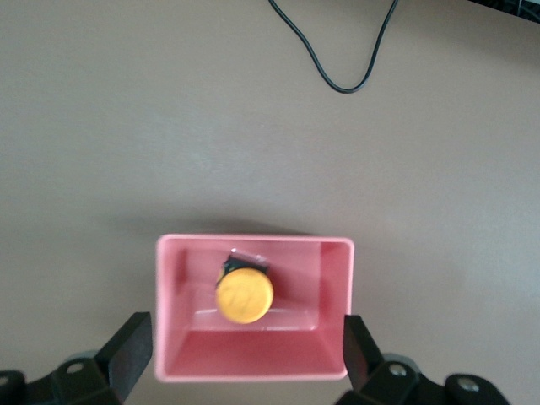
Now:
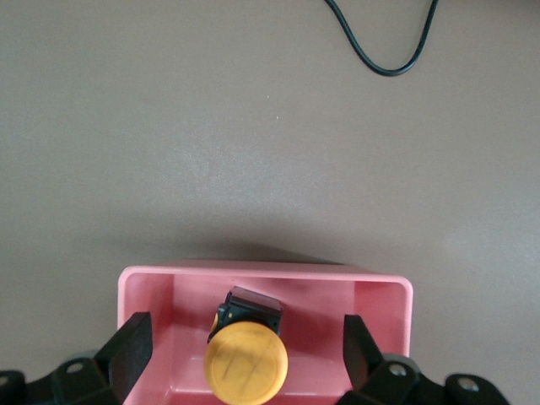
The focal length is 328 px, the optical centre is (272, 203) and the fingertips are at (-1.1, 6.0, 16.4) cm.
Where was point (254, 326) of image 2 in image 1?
[250, 270]
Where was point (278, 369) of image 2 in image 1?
[266, 297]
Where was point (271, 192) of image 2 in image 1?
[258, 182]
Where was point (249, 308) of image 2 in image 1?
[245, 262]
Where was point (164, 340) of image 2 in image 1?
[181, 292]
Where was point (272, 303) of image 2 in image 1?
[261, 261]
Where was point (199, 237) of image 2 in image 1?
[205, 216]
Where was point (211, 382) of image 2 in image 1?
[222, 308]
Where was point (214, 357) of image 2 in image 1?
[223, 291]
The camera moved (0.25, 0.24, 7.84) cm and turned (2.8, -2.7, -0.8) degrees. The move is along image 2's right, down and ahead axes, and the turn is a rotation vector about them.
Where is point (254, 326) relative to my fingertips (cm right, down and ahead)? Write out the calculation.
Match in image 1: (250, 270)
Lens distortion: small
Without the rotation = (250, 270) rotated by (-2.8, 2.7, 0.8) degrees = (264, 287)
Disparity in y = 287 - 326 = -39 px
Pixels from centre = 287 - 203 = 84 px
Depth = (focal length * move down - pixels from centre * move ahead) / disparity = (328 * 0.24 - 84 * 7.84) / (-39) = (78.72 - 658.56) / (-39) = -579.84 / (-39) = 14.9 cm
Right of the camera = (x - centre x) * depth / focal length = (254 - 272) * 14.9 / 328 = -0.8 cm
Down from the camera = (y - centre y) * depth / focal length = (326 - 203) * 14.9 / 328 = 5.6 cm
From the fingertips = (right, down, depth) - fingertips = (-0.8, 5.6, 14.9) - (-1.1, 6.0, 16.4) = (0.3, -0.4, -1.5) cm
Would closing now pinch that exact spot? yes
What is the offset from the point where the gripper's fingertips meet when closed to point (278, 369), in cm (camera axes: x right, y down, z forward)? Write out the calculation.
Match in image 1: (266, 297)
Lens distortion: small
Without the rotation = (266, 297) rotated by (-2.8, 2.7, 0.8) degrees = (280, 315)
Disparity in y = 315 - 369 = -54 px
Pixels from centre = 315 - 203 = 112 px
Depth = (focal length * move down - pixels from centre * move ahead) / disparity = (328 * 0.24 - 112 * 7.84) / (-54) = (78.72 - 878.08) / (-54) = -799.36 / (-54) = 14.8 cm
Right of the camera = (x - centre x) * depth / focal length = (278 - 272) * 14.8 / 328 = 0.3 cm
Down from the camera = (y - centre y) * depth / focal length = (369 - 203) * 14.8 / 328 = 7.5 cm
From the fingertips = (right, down, depth) - fingertips = (0.3, 7.5, 14.8) - (-1.1, 6.0, 16.4) = (1.4, 1.5, -1.6) cm
Would closing now pinch that exact spot? maybe
